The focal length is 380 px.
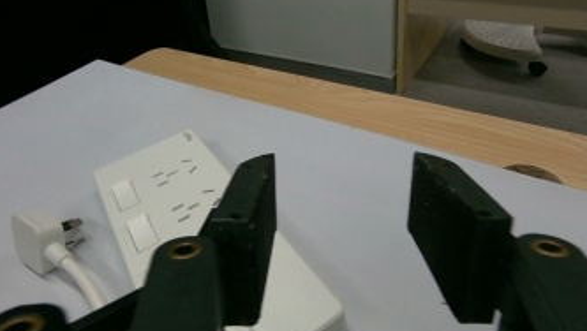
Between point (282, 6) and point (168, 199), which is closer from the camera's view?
point (168, 199)

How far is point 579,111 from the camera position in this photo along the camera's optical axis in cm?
124.6

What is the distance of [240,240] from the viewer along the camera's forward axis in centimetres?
7.4

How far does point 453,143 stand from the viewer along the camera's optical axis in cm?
34.0

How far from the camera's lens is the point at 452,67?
1575 millimetres

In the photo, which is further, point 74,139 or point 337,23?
point 337,23

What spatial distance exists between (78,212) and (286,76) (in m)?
0.279

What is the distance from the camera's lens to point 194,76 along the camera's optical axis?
513 mm

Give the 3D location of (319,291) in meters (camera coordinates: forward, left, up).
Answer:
(0.199, -0.014, -0.065)

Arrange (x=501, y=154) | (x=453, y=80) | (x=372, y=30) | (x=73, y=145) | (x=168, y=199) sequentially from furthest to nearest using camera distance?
(x=453, y=80), (x=372, y=30), (x=73, y=145), (x=501, y=154), (x=168, y=199)

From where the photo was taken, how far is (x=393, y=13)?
1305 mm

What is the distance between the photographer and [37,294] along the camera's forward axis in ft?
0.838

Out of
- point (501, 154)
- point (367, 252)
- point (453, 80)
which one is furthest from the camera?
point (453, 80)

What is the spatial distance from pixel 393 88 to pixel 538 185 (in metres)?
1.275

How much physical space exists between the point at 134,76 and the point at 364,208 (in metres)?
0.365

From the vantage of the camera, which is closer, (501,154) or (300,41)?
(501,154)

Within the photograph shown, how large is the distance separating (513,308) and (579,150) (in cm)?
31.9

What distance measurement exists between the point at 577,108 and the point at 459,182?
1518 millimetres

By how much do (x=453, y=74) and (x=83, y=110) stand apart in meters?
1.444

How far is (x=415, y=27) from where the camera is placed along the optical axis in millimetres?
1403

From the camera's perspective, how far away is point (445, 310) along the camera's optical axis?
0.206 metres

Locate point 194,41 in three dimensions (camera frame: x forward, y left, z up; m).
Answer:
(1.424, 0.363, 0.460)

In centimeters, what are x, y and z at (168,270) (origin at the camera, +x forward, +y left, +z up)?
(6.5, 2.1, -1.7)
